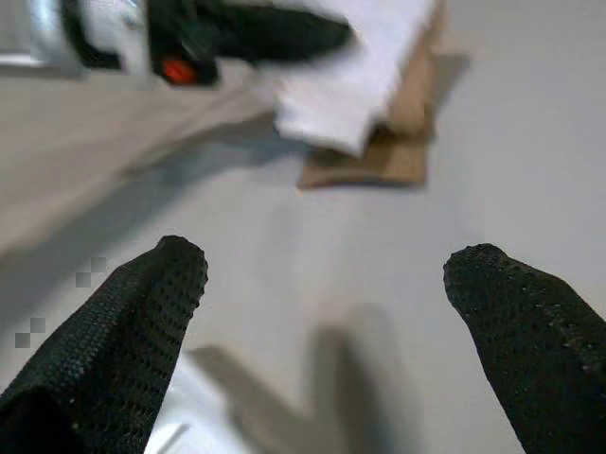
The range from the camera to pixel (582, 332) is 6.1 centimetres.
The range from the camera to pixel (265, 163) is 27.1 centimetres.
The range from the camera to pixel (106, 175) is 32.8 centimetres.
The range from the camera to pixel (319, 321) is 17.2 centimetres.
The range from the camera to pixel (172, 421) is 14.9 centimetres.
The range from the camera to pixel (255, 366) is 16.5 centimetres.
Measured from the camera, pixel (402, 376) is 14.2 centimetres away.
